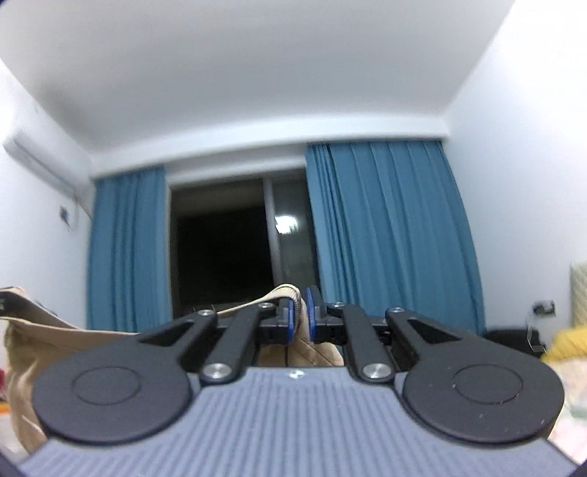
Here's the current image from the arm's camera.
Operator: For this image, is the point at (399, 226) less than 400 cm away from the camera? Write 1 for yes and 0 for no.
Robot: 1
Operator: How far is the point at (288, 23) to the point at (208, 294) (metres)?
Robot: 2.001 m.
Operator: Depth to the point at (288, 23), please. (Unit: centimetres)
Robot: 116.9 cm.
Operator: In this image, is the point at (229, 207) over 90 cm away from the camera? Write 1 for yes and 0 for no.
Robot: 1
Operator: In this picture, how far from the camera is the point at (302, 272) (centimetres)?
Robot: 202.9 cm.
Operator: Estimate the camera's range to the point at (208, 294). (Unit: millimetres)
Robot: 2083 mm.
